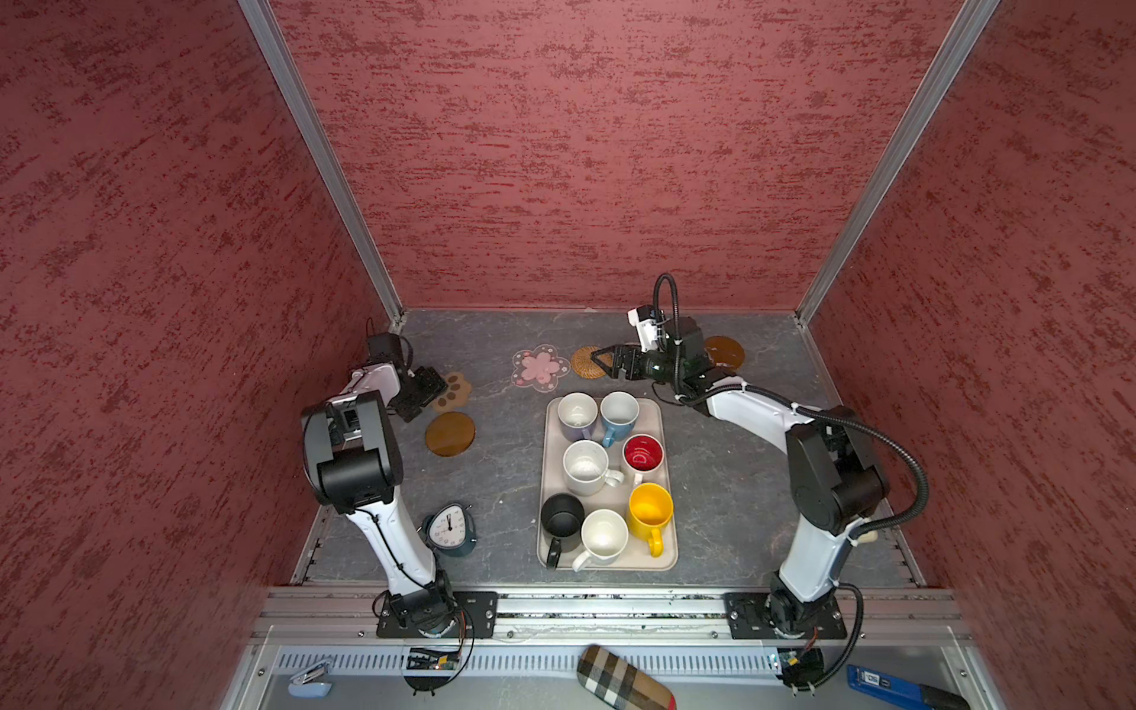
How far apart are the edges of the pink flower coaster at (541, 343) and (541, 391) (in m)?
0.14
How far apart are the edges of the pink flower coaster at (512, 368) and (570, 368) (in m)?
0.15
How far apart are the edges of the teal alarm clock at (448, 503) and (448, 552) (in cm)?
8.8
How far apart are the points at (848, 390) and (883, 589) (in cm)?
45.6
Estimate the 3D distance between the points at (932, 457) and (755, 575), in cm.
40.7
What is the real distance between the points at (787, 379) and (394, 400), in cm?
92.6
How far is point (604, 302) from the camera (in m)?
1.25
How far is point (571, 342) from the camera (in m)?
1.17
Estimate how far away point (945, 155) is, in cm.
79.6
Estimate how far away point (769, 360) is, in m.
1.13
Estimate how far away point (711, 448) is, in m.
0.97
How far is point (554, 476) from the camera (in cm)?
91.6
